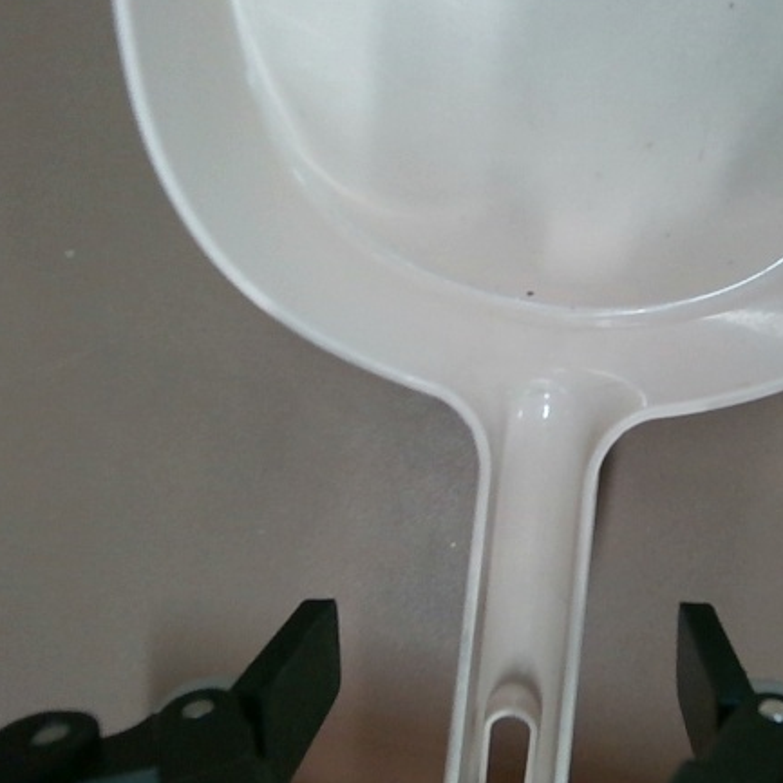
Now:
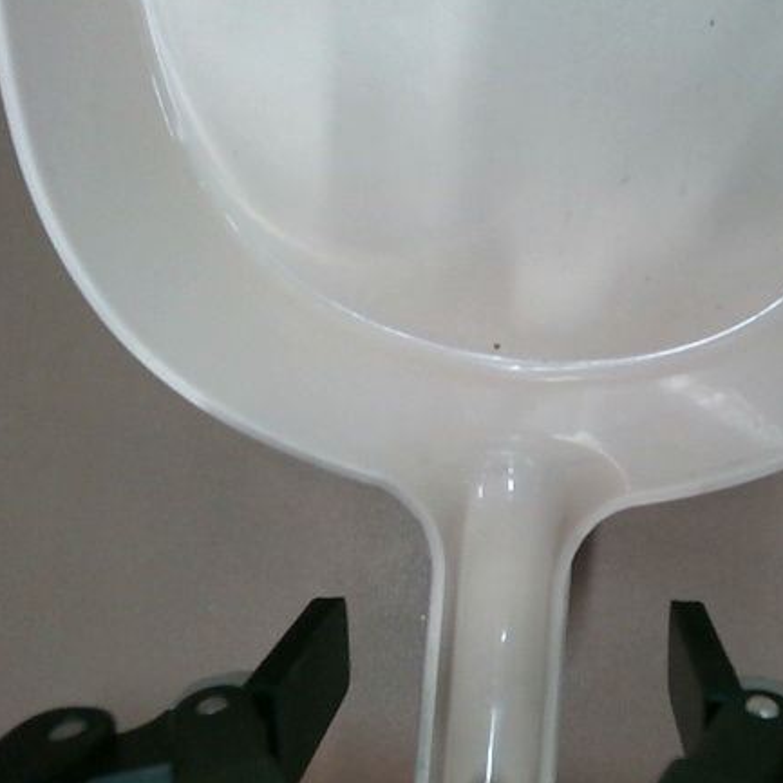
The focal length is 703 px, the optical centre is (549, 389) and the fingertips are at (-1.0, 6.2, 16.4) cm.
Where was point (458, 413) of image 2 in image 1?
[497, 349]
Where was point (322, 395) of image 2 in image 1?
[380, 325]
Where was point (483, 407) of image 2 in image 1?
[520, 344]
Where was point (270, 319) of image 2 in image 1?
[332, 260]
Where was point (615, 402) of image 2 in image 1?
[636, 343]
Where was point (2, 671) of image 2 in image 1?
[68, 586]
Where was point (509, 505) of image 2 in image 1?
[544, 427]
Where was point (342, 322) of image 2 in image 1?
[394, 268]
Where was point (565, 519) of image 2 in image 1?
[593, 433]
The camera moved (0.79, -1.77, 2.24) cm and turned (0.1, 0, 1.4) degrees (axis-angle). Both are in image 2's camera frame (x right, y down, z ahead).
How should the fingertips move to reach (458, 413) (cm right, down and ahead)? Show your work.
Match in image 1: (497, 349)
Lens distortion: small
Corrected for the turn = (497, 349) rotated by (-0.1, 0, -1.4) degrees = (496, 352)
Shift in y = 352 - 413 = -61 px
Pixels from centre = 352 - 389 = -37 px
Depth = (focal length · move down - pixels from centre · move ahead) / shift = (703 · (-1.77) - (-37) · 2.24) / (-61) = (-1244.31 - (-82.88)) / (-61) = -1161.43 / (-61) = 19.0 cm
Right of the camera = (x - centre x) · depth / focal length = (458 - 549) · 19.0 / 703 = -2.5 cm
Down from the camera = (y - centre y) · depth / focal length = (413 - 389) · 19.0 / 703 = 0.6 cm
From the fingertips = (right, down, depth) - fingertips = (-2.5, 0.6, 19.0) - (-1.0, 6.2, 16.4) = (-1.5, -5.6, 2.6) cm
Would closing now pinch that exact spot? no
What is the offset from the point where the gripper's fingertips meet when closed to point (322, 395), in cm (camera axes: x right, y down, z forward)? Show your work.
Match in image 1: (380, 325)
Lens distortion: small
Corrected for the turn = (380, 325) rotated by (-0.1, 0, -1.4) degrees = (379, 330)
Shift in y = 330 - 395 = -65 px
Pixels from centre = 330 - 389 = -59 px
Depth = (focal length · move down - pixels from centre · move ahead) / shift = (703 · (-1.77) - (-59) · 2.24) / (-65) = (-1244.31 - (-132.16)) / (-65) = -1112.15 / (-65) = 17.1 cm
Right of the camera = (x - centre x) · depth / focal length = (322 - 549) · 17.1 / 703 = -5.5 cm
Down from the camera = (y - centre y) · depth / focal length = (395 - 389) · 17.1 / 703 = 0.1 cm
From the fingertips = (right, down, depth) - fingertips = (-5.5, 0.1, 17.1) - (-1.0, 6.2, 16.4) = (-4.5, -6.1, 0.7) cm
Would closing now pinch that exact spot? no
